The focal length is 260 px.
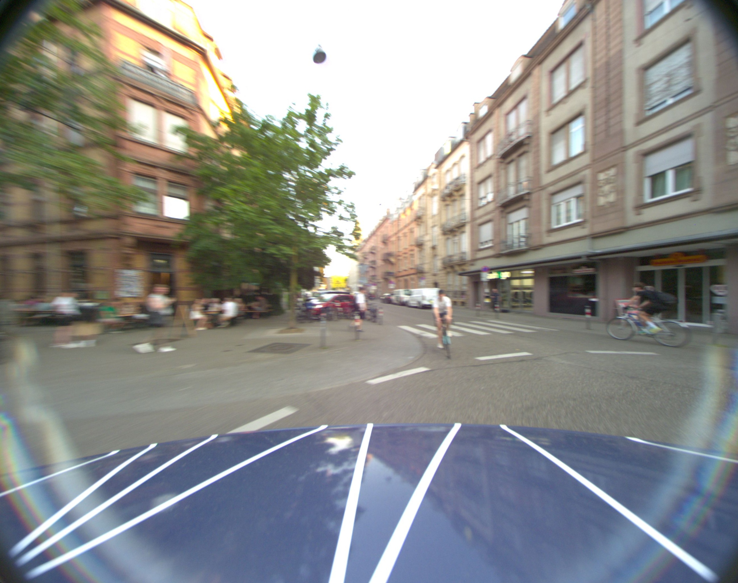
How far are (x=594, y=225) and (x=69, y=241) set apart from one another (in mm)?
25994

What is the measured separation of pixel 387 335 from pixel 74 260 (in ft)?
56.7

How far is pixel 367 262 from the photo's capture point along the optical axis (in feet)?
231

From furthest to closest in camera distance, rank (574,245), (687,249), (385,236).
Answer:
(385,236) → (574,245) → (687,249)

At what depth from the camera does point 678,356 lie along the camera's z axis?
6653mm

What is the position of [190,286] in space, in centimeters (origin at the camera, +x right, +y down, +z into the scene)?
(-950, -43, 1367)

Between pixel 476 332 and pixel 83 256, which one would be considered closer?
pixel 476 332

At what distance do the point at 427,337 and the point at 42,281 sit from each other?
2136cm

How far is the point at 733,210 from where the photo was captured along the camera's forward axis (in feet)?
27.0

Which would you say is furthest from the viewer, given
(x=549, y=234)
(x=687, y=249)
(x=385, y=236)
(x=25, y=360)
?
(x=385, y=236)

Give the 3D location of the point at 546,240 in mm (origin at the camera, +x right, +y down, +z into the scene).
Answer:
(10434, -3169, 15351)

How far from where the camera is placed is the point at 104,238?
12495mm

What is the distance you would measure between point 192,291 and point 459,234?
22.0 meters

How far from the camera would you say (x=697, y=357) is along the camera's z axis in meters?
6.51

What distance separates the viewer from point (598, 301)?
1236cm

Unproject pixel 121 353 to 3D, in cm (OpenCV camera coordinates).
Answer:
(-719, 170, 749)

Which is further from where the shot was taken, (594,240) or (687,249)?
(594,240)

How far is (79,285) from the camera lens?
46.5ft

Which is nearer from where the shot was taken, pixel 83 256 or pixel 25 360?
pixel 25 360

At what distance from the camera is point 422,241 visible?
3353cm

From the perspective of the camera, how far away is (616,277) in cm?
1158

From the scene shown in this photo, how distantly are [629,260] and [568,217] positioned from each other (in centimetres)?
407

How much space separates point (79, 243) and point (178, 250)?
4.24 metres
